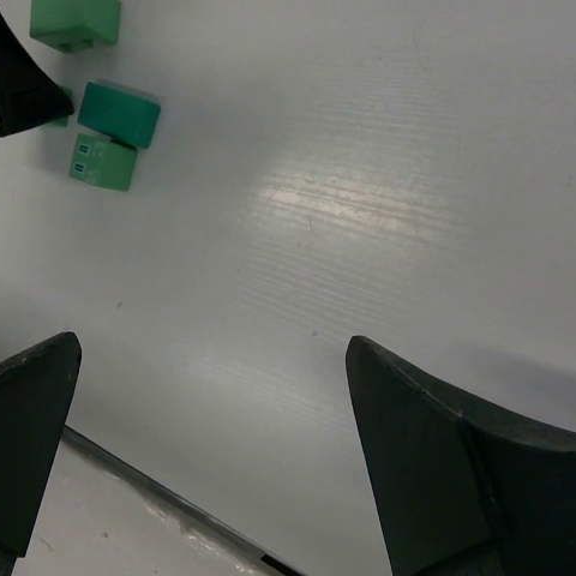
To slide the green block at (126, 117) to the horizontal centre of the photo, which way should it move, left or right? Right.
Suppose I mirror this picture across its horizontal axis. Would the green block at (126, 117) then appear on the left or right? Left.
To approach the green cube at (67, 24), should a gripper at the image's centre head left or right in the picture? Left.
